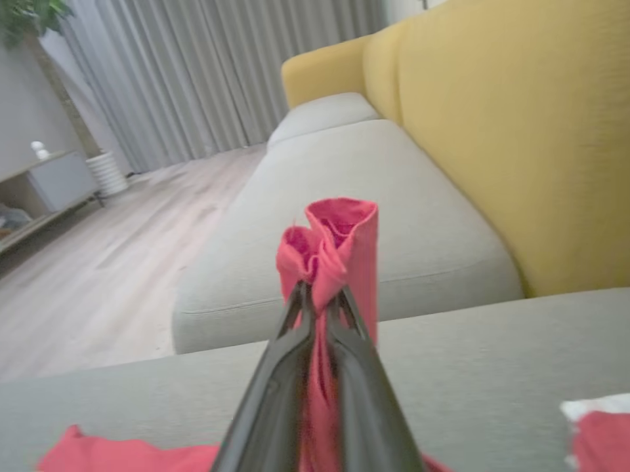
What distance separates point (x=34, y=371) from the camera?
98.7 cm.
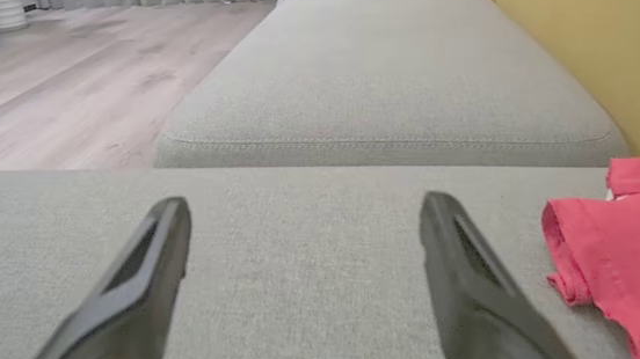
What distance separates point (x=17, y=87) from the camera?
207.9 cm.
